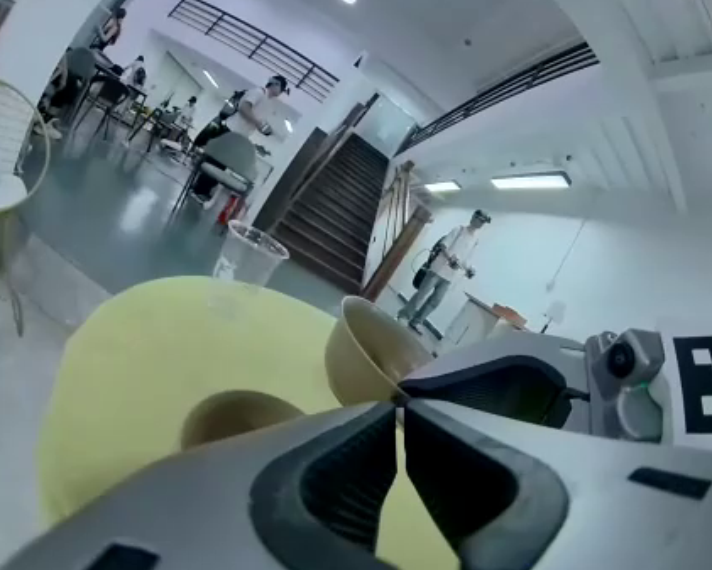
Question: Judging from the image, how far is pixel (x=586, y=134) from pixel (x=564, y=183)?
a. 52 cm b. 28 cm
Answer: a

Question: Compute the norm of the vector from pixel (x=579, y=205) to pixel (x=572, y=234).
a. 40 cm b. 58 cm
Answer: a

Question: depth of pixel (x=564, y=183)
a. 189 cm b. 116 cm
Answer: a

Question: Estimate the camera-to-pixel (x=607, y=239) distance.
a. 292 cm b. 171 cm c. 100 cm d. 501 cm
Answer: b

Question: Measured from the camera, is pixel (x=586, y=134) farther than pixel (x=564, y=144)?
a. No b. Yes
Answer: a

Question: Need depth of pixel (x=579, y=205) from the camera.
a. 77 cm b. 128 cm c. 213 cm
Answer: c

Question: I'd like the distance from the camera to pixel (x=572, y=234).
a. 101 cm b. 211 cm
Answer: b

